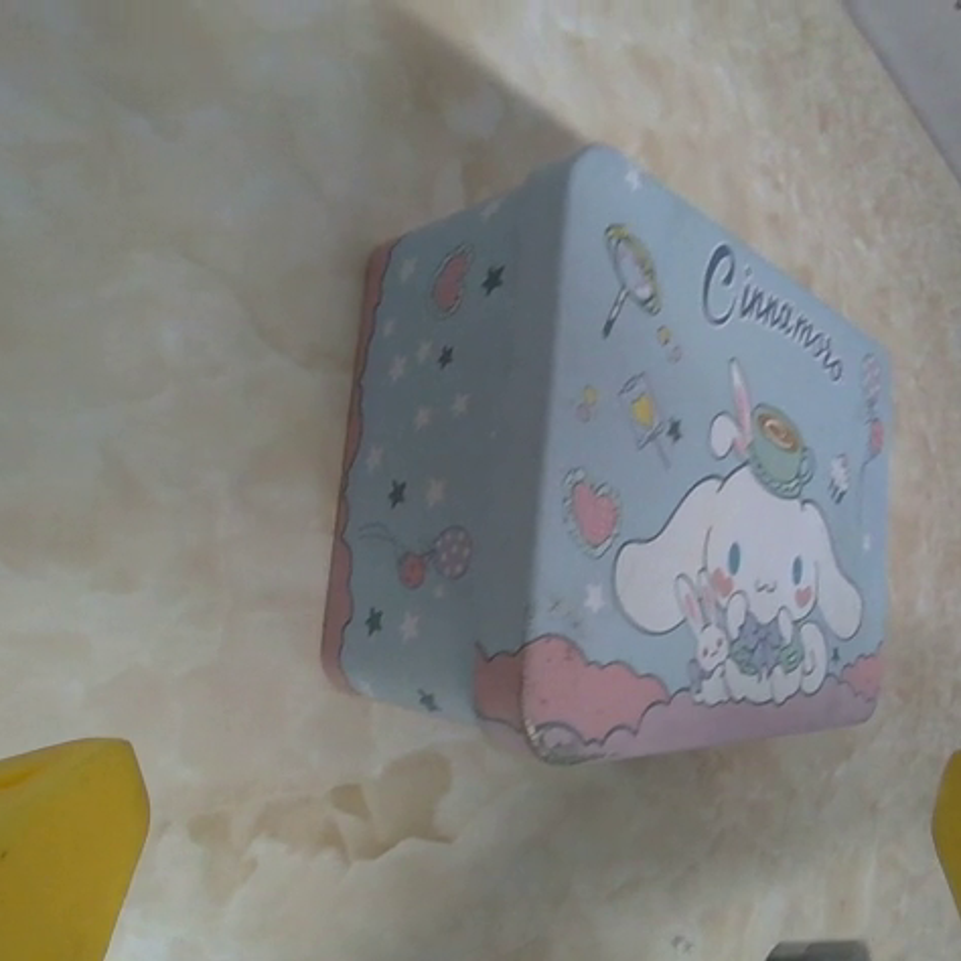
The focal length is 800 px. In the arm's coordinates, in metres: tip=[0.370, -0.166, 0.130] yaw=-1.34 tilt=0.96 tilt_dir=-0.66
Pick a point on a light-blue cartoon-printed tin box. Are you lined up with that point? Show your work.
Light-blue cartoon-printed tin box: pixel (613, 515)
Going straight down, the gripper lands at: (143, 683)
Error right in the picture ≈ 0.063 m
Error up in the picture ≈ 0.036 m
Picture right, in the arm's axes = (cos(yaw), sin(yaw)) = (cos(-1.34), sin(-1.34)) = (0.229, -0.973)
Picture up, in the arm's axes = (-sin(yaw), cos(yaw)) = (0.973, 0.229)
Move = error right × picture right + error up × picture up = 0.063 × (0.229, -0.973) + 0.036 × (0.973, 0.229) = (0.049, -0.053) m
Goal = tip + move = (0.370, -0.166) + (0.049, -0.053) = (0.419, -0.219) m
Distance to move = √(0.049² + (-0.053)²) = 0.072 m
Lined up (within 0.02 m)? 0.072 ≥ 0.02, so no
